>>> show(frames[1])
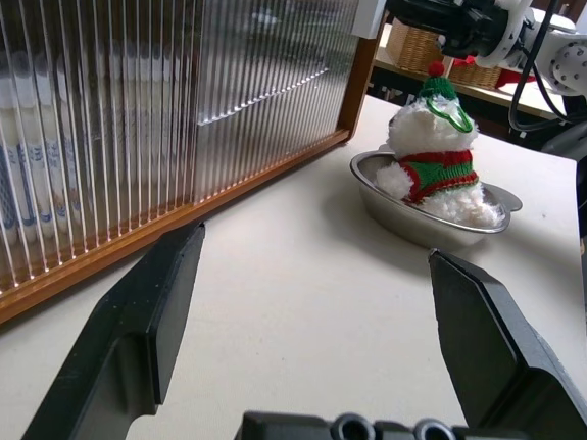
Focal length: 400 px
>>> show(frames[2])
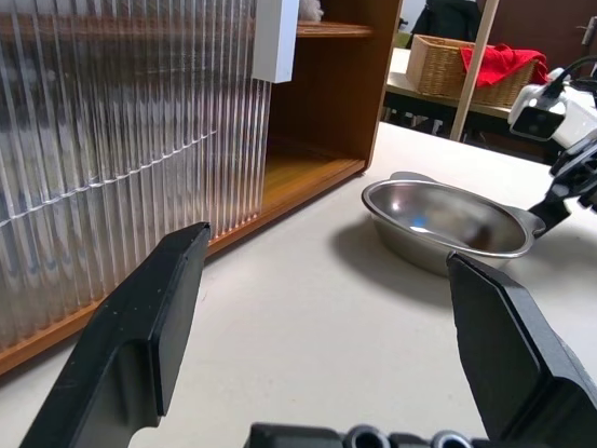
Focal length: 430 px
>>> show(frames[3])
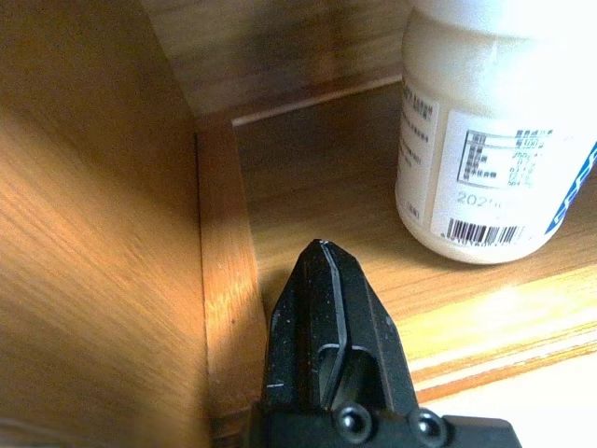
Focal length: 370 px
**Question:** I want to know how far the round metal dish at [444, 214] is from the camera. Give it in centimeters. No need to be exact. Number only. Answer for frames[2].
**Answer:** 41

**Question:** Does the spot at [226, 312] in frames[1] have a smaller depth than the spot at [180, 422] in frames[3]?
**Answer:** no

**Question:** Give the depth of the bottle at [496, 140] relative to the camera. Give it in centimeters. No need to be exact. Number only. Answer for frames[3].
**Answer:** 9

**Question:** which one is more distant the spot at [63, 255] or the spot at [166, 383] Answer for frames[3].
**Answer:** spot at [166, 383]

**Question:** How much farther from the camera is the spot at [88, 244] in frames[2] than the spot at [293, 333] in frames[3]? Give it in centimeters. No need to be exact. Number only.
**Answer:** 16

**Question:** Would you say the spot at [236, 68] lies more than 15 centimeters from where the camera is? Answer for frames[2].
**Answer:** yes

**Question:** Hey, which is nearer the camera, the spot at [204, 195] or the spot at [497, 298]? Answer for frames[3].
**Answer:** spot at [497, 298]

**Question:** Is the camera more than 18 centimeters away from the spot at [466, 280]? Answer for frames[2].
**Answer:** no

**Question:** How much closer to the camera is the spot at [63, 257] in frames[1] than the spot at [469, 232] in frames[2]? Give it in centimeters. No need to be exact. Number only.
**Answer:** 17

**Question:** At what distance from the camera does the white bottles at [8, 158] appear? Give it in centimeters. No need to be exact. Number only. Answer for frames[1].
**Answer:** 17

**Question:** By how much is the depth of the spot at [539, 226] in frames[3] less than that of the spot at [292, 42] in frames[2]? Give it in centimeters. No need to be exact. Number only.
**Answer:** 17

